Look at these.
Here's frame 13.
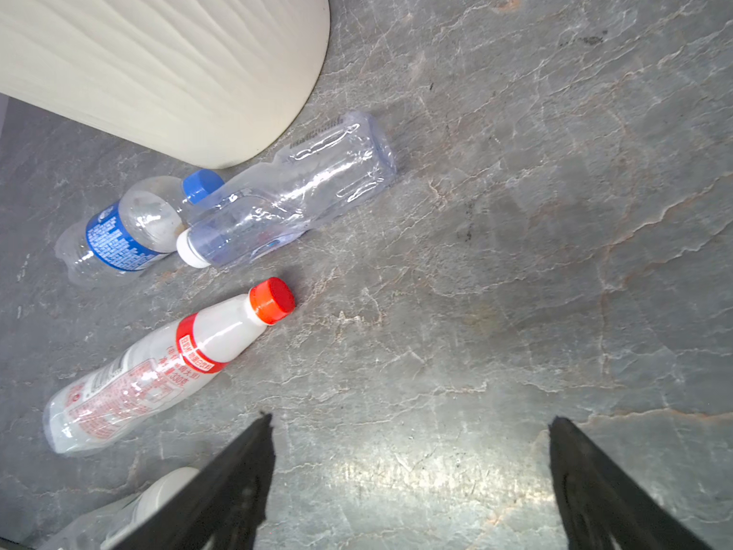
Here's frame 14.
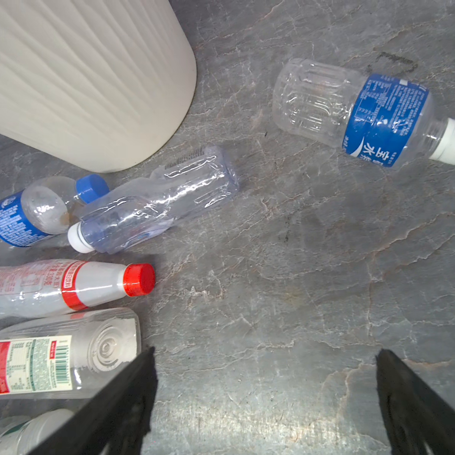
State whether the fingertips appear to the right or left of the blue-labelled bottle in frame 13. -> Right
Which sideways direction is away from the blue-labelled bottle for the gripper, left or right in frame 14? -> Right
